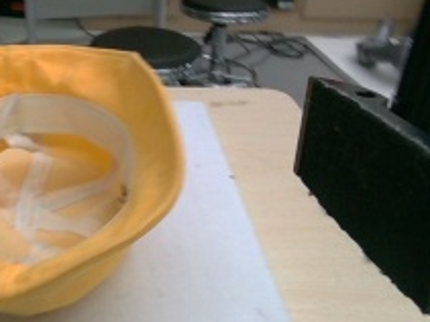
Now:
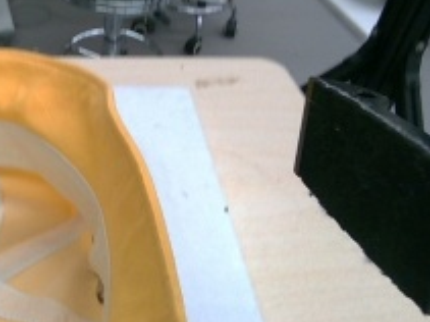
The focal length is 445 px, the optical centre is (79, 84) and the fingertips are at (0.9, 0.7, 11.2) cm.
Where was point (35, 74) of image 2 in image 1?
[80, 58]
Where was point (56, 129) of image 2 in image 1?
[97, 95]
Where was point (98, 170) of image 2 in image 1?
[133, 119]
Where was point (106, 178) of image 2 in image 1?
[140, 127]
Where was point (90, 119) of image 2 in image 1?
[125, 84]
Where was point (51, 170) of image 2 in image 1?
[93, 128]
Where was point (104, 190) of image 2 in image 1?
[138, 134]
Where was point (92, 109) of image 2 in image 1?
[126, 76]
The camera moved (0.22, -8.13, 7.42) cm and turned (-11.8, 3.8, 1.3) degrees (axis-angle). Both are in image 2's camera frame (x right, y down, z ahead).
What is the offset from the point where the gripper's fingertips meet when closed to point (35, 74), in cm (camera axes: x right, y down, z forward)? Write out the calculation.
Same point in image 1: (80, 58)
Lens distortion: small
Without the rotation = (80, 58) rotated by (11.8, -3.8, -1.3) degrees = (48, -36)
Parallax in y = -36 - 74 = -110 px
Pixels from centre = -36 - 84 = -120 px
Depth = (focal length × move down - pixels from centre × move ahead) / parallax = (445 × (-8.13) - (-120) × 7.42) / (-110) = (-3617.85 - (-890.4)) / (-110) = -2727.45 / (-110) = 24.8 cm
Right of the camera = (x - centre x) × depth / focal length = (35 - 79) × 24.8 / 445 = -2.5 cm
Down from the camera = (y - centre y) × depth / focal length = (74 - 84) × 24.8 / 445 = -0.6 cm
From the fingertips = (right, down, depth) - fingertips = (-2.5, -0.6, 24.8) - (0.9, 0.7, 11.2) = (-3.4, -1.3, 13.6) cm
Would the fingertips close on that exact spot? no
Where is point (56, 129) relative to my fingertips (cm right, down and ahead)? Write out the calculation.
Same point in image 1: (97, 95)
Lens distortion: small
Without the rotation = (97, 95) rotated by (11.8, -3.8, -1.3) degrees = (67, 2)
Parallax in y = 2 - 129 = -127 px
Pixels from centre = 2 - 84 = -82 px
Depth = (focal length × move down - pixels from centre × move ahead) / parallax = (445 × (-8.13) - (-82) × 7.42) / (-127) = (-3617.85 - (-608.44)) / (-127) = -3009.41 / (-127) = 23.7 cm
Right of the camera = (x - centre x) × depth / focal length = (56 - 79) × 23.7 / 445 = -1.2 cm
Down from the camera = (y - centre y) × depth / focal length = (129 - 84) × 23.7 / 445 = 2.4 cm
From the fingertips = (right, down, depth) - fingertips = (-1.2, 2.4, 23.7) - (0.9, 0.7, 11.2) = (-2.1, 1.7, 12.5) cm
Would the fingertips close on that exact spot? no
